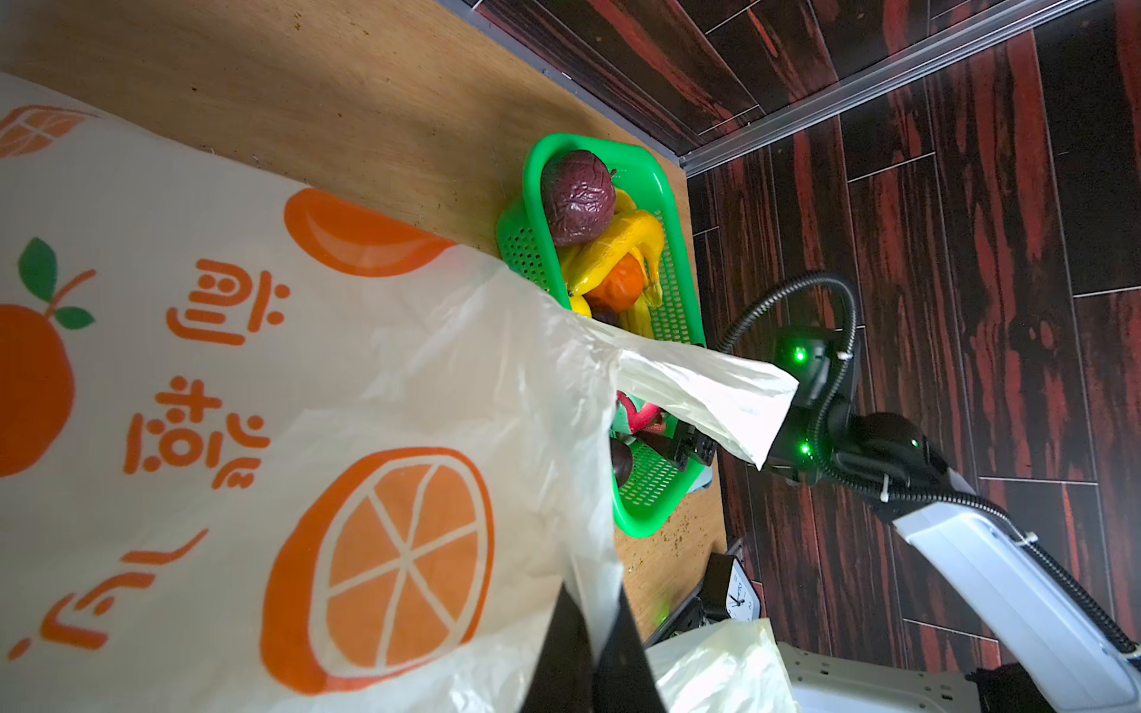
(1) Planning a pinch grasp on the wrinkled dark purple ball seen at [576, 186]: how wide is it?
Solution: 6.5 centimetres.
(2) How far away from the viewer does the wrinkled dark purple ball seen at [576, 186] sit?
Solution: 33.8 centimetres.
